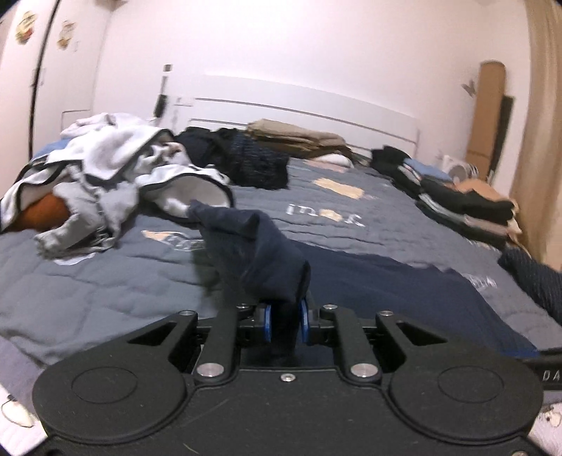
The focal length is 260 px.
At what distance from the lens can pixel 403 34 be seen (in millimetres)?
1477

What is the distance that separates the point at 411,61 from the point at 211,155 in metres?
1.797

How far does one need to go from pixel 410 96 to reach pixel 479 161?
74.9 centimetres

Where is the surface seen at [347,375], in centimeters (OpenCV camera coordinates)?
(1.5, 3.7, 5.9)

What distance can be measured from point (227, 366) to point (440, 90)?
2.332 metres

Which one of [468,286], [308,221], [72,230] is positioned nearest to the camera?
[72,230]

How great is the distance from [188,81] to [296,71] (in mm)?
821

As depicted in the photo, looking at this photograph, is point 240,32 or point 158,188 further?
point 240,32

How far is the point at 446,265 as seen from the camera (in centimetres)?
48.2

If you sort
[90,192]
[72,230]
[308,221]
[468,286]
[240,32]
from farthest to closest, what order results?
[240,32]
[308,221]
[468,286]
[90,192]
[72,230]

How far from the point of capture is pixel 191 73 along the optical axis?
5.352 ft

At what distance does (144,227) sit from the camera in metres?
0.386

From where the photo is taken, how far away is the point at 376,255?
0.442m

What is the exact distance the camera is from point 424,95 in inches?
65.52

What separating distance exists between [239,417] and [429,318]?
318 mm

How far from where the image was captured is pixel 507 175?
1.376 m

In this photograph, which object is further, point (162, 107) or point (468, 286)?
point (162, 107)

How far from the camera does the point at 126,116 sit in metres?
1.008

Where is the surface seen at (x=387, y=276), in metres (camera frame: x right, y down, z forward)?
(0.149, 0.067, 0.372)

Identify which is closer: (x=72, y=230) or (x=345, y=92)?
(x=72, y=230)

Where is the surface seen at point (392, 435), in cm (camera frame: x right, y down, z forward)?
(2.1, 4.0, 3.7)

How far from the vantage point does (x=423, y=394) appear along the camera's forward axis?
0.046 m

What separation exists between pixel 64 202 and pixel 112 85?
7.112 ft
